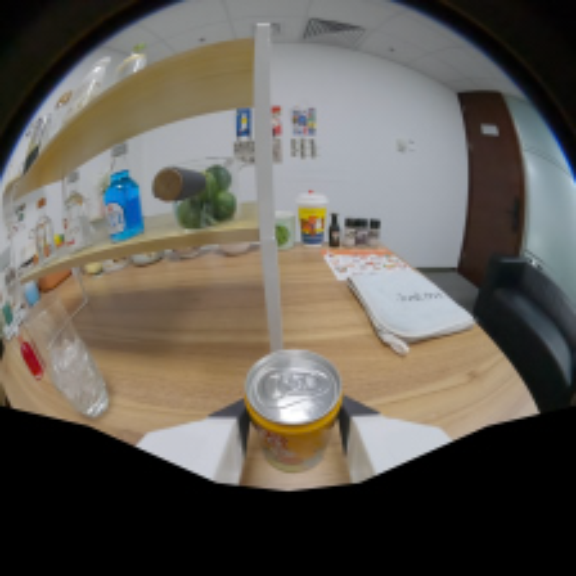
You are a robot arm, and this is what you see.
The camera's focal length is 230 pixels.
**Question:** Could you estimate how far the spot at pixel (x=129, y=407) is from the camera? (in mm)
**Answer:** About 173mm.

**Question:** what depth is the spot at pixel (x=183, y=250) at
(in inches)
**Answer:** It's 22.4in away.

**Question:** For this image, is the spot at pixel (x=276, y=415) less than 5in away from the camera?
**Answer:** Yes.

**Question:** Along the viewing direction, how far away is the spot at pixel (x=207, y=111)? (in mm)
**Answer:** It's 238mm away.

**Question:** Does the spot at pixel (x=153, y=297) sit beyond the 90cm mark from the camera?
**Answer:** No.

